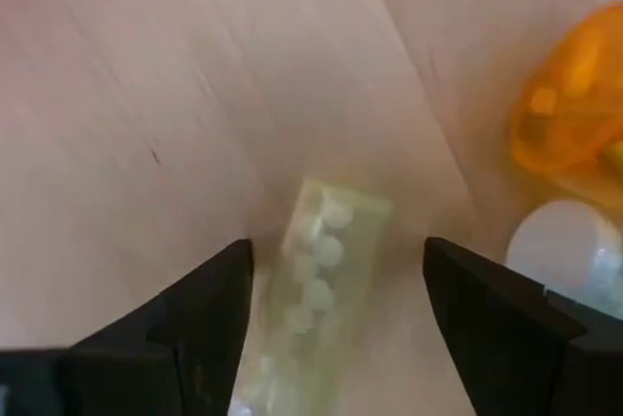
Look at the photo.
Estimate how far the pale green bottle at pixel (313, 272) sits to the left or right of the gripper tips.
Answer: 9 mm to the left
